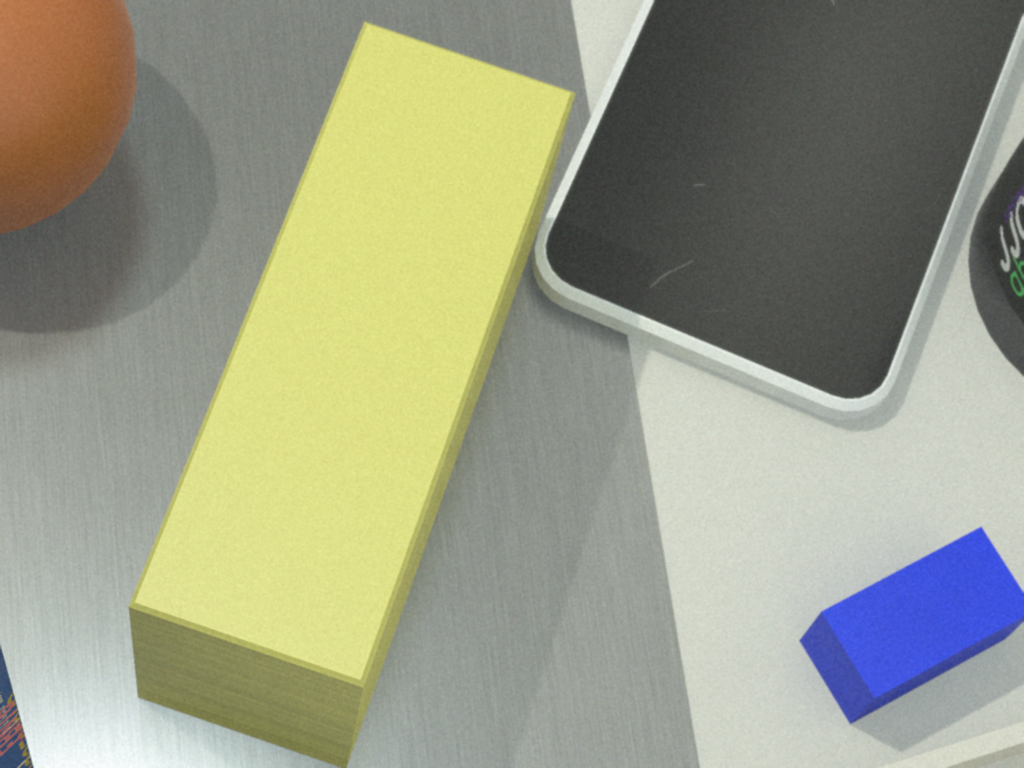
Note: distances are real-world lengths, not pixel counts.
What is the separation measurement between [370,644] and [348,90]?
0.104 meters

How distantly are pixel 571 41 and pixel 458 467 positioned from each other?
10.0 cm

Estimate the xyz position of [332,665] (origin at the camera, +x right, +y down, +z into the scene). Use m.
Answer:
(-0.030, 0.047, 0.412)

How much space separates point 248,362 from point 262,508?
2.7cm

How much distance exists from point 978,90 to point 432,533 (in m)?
0.152

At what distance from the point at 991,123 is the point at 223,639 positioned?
0.211m

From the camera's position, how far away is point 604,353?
504 millimetres

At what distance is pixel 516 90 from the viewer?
45.7 centimetres

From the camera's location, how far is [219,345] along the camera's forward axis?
1.624 ft

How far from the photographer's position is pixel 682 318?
50.0cm

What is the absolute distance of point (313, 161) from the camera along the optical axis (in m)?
0.447

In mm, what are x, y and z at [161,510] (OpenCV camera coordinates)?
(-68, 24, 481)

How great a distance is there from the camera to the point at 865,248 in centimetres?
51.0

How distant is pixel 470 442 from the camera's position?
0.493 meters

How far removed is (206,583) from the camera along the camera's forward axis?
415mm

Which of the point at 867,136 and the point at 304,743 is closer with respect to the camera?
the point at 304,743

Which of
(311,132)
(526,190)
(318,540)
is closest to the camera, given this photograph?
(318,540)

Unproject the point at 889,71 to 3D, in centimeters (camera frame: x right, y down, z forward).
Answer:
(8.0, -6.6, 52.7)

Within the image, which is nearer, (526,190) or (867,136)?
(526,190)

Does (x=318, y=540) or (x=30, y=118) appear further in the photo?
(x=30, y=118)

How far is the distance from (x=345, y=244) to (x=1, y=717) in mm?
115

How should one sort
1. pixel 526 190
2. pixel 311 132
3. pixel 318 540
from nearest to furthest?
1. pixel 318 540
2. pixel 526 190
3. pixel 311 132

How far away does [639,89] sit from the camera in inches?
20.41
